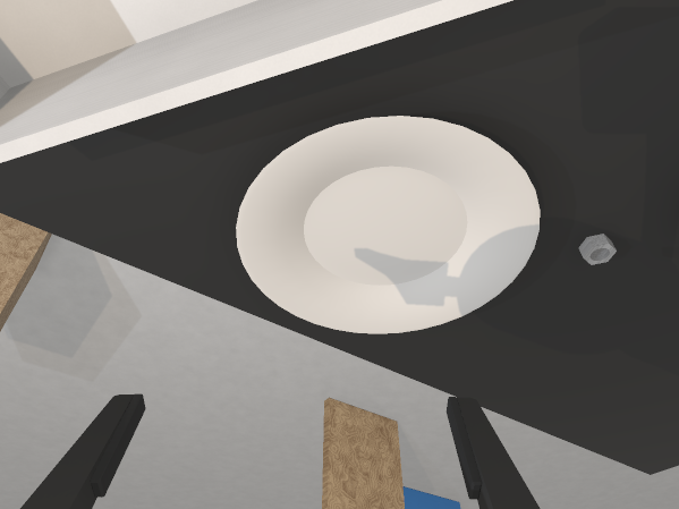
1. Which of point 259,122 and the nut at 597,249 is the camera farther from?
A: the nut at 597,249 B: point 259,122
A
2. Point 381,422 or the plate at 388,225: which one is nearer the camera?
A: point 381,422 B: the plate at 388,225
B
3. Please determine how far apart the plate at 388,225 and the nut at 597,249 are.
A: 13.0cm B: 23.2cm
A
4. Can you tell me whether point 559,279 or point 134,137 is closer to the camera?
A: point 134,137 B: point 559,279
A
